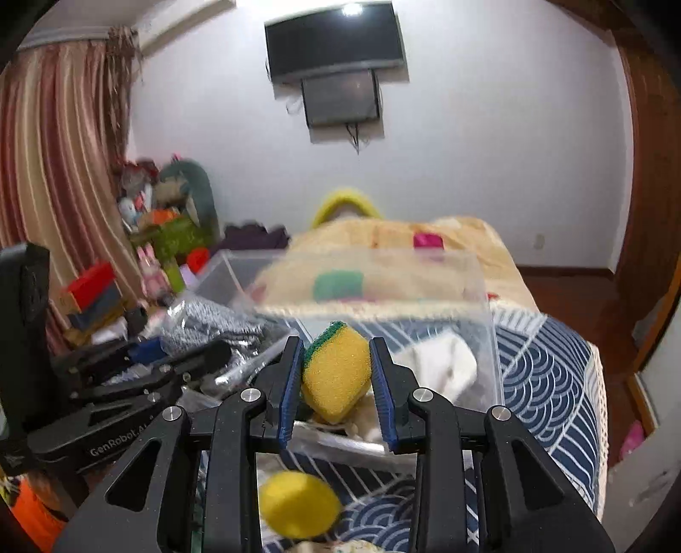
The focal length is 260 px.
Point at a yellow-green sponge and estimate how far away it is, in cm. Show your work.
Pixel: (336, 369)
Endpoints: (308, 347), (363, 395)
Size in pixels = sqrt((363 - 308)^2 + (395 - 347)^2) = 73 px
Actual size ≈ 3.4 cm
Depth = focal length * actual size / size in pixels = 260 * 3.4 / 73 = 12.1 cm
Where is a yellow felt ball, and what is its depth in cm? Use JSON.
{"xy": [299, 505], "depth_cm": 10.3}
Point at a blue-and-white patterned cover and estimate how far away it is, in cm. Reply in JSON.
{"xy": [549, 367], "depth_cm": 15.0}
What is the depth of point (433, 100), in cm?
108.6
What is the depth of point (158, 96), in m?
1.255
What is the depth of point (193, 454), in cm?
6.1
